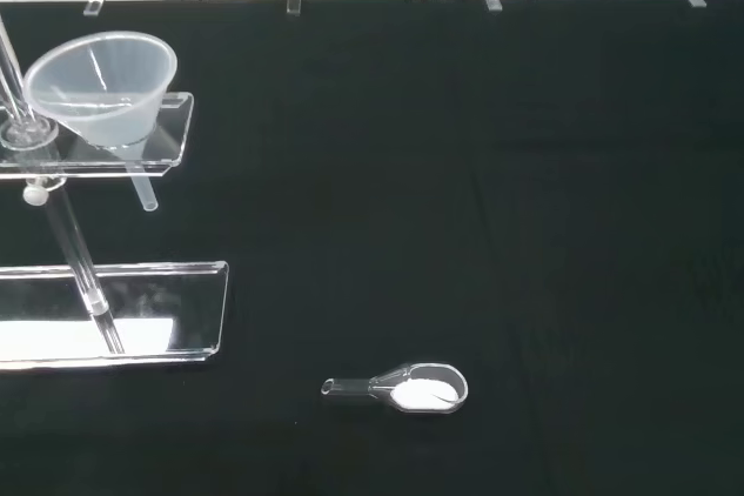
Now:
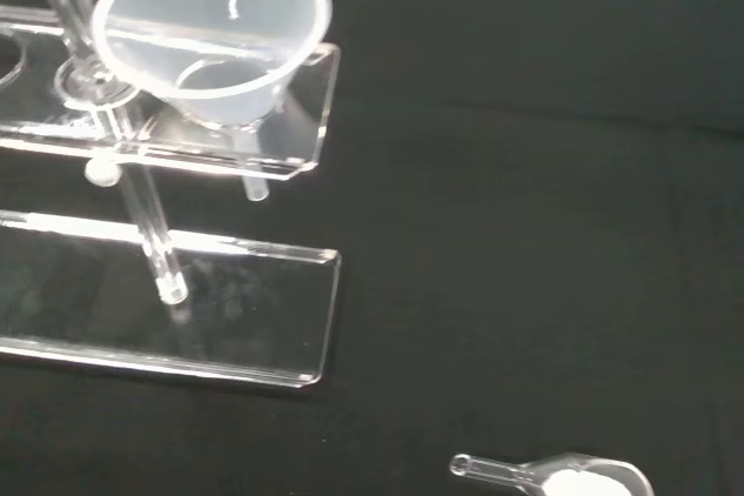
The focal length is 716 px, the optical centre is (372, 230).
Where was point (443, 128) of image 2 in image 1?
[304, 169]
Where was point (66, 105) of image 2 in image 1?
[5, 147]
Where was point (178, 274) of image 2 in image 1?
[99, 290]
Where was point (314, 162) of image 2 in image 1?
[180, 158]
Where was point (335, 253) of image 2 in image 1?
[224, 263]
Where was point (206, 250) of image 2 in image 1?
[122, 274]
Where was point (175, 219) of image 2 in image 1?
[99, 259]
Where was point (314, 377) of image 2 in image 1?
[213, 349]
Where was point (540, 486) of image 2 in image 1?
[386, 389]
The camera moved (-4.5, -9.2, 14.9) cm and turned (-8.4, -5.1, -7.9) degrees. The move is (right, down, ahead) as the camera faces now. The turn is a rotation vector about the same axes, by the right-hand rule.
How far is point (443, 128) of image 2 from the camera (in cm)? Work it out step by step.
Same point in image 1: (304, 169)
Lens distortion: small
Corrected for the turn = (304, 169) rotated by (8.4, 5.1, 7.9) degrees = (384, 57)
Shift in y = 57 - 128 = -71 px
Pixels from centre = 57 - 230 = -173 px
Depth = (focal length * move down - pixels from centre * move ahead) / shift = (716 * (-9.2) - (-173) * 14.9) / (-71) = (-6587.2 - (-2577.7)) / (-71) = -4009.5 / (-71) = 56.5 cm
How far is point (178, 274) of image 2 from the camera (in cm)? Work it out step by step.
Same point in image 1: (99, 290)
Lens distortion: small
Corrected for the turn = (99, 290) rotated by (8.4, 5.1, 7.9) degrees = (171, 152)
Shift in y = 152 - 274 = -122 px
Pixels from centre = 152 - 230 = -78 px
Depth = (focal length * move down - pixels from centre * move ahead) / shift = (716 * (-9.2) - (-78) * 14.9) / (-122) = (-6587.2 - (-1162.2)) / (-122) = -5425 / (-122) = 44.5 cm
